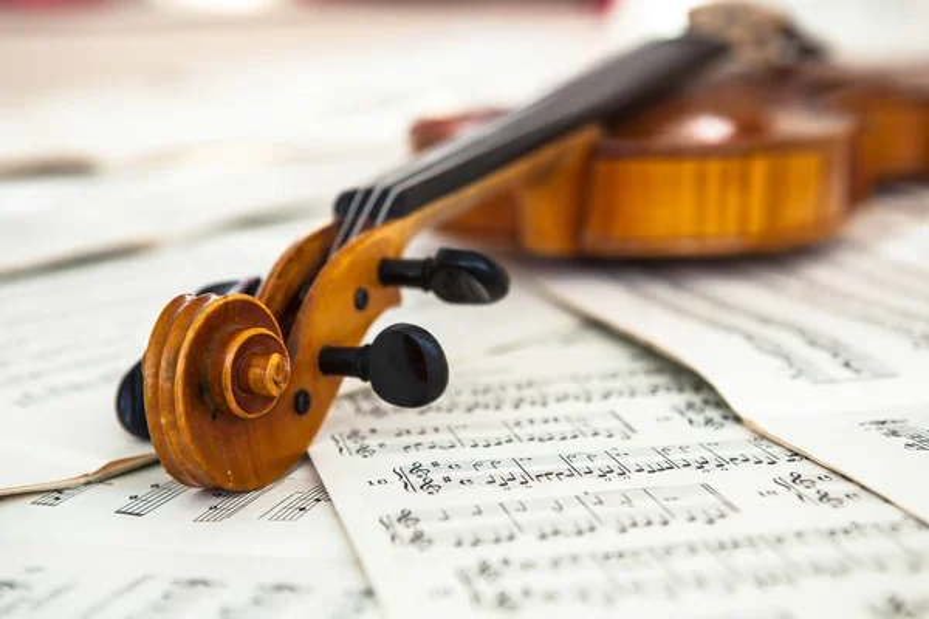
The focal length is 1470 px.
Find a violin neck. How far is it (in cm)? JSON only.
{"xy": [534, 127], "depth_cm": 58.8}
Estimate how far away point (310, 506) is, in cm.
42.6
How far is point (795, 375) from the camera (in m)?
0.50
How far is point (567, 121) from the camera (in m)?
0.61
